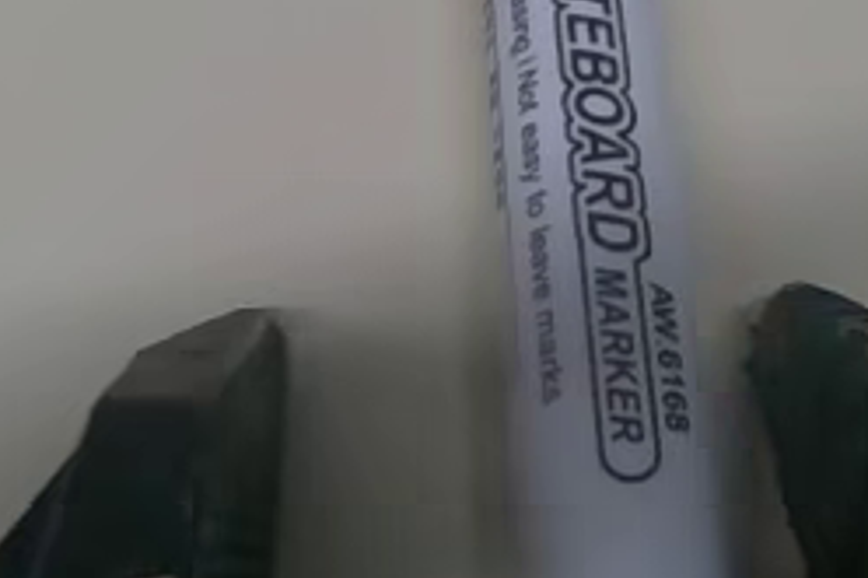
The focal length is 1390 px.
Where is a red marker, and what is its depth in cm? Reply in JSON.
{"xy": [621, 537], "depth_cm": 8.9}
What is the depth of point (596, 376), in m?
0.095
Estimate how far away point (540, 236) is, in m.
0.102
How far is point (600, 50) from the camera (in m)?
0.109
